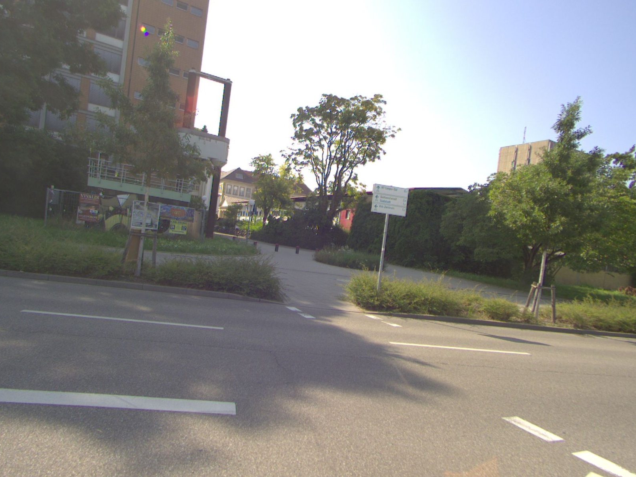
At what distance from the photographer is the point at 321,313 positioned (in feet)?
29.9

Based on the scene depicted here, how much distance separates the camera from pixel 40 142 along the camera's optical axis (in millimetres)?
18258

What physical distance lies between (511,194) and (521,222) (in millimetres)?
9527

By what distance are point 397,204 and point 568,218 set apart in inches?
207

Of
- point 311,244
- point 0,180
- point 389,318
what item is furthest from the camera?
point 311,244

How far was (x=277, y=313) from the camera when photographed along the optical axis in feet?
27.4

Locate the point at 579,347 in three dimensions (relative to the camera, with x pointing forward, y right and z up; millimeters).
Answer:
(9494, 6120, -2467)

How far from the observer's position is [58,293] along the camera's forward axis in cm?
725

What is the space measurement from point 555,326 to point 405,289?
469 cm

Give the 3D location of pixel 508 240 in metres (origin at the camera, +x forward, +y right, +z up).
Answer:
(21.01, 9.92, -0.13)

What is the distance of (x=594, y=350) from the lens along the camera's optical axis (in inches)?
371

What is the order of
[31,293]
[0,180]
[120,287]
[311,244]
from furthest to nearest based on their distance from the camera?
[311,244] > [0,180] > [120,287] > [31,293]

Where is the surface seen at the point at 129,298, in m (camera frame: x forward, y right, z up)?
(7.70, -3.81, -1.17)

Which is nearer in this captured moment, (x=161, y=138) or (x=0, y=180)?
(x=161, y=138)

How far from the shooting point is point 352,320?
28.9ft

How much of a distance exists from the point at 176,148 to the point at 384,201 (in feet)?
18.5

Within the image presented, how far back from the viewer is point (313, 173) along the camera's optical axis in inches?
1937

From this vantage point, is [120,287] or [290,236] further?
[290,236]

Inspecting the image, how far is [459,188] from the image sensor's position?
54.4 m

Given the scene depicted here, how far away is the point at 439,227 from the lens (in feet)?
101

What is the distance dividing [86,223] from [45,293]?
12.4m

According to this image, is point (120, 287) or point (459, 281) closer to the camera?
point (120, 287)

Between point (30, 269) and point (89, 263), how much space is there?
121 cm
